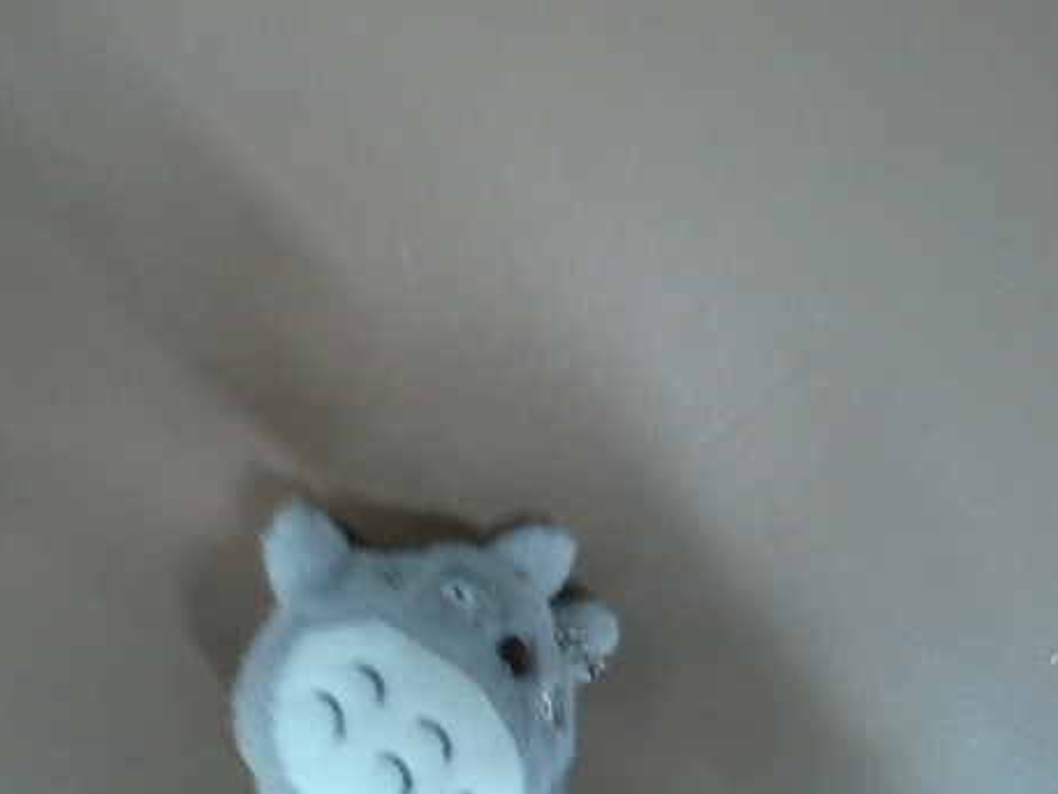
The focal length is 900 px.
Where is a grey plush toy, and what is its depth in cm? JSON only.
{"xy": [406, 690], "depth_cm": 21.4}
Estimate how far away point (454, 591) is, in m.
0.225
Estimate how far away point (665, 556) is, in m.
0.266
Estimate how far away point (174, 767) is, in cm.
27.9
